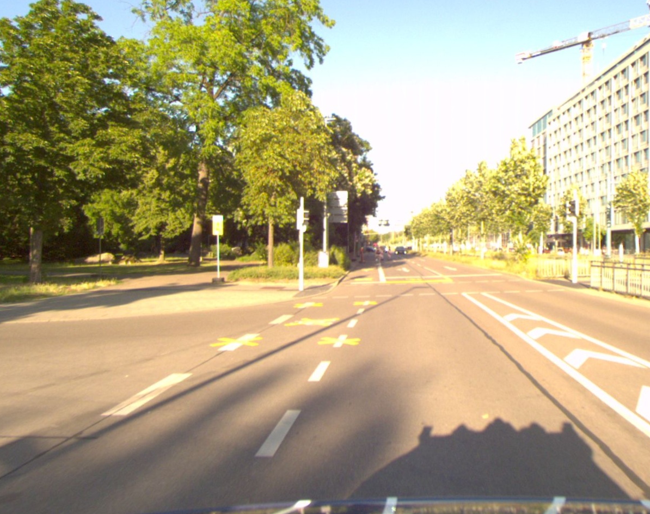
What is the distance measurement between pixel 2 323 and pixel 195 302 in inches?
191

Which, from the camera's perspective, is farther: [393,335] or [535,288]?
[535,288]

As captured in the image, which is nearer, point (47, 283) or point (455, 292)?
point (455, 292)

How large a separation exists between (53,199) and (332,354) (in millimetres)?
18444

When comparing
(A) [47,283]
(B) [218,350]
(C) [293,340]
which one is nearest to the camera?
(B) [218,350]

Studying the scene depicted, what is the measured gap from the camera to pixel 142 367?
24.5 ft

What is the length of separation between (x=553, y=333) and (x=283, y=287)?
13.6 m

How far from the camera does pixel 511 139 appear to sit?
26.5 meters

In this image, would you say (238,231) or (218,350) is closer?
(218,350)

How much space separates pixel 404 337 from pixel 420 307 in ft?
13.7

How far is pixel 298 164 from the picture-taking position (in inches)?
944

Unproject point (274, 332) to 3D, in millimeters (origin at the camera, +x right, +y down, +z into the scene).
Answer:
(-887, 1487, 9981)

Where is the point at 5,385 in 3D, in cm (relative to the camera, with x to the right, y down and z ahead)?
(-388, 159, 683)

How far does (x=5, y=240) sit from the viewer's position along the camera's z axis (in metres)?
58.5

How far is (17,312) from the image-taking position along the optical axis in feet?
48.8

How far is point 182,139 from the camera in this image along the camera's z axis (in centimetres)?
2559

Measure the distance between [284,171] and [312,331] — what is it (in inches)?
600

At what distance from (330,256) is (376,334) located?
19223 mm

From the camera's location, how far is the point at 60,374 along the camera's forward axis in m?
7.29

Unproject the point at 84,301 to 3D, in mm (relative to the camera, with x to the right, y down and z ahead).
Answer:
(-7355, 1390, 16854)

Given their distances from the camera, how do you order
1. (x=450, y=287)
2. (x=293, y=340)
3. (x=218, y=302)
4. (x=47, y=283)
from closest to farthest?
(x=293, y=340) → (x=218, y=302) → (x=450, y=287) → (x=47, y=283)

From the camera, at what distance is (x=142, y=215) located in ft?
148

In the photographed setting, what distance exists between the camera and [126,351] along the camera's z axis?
871 cm
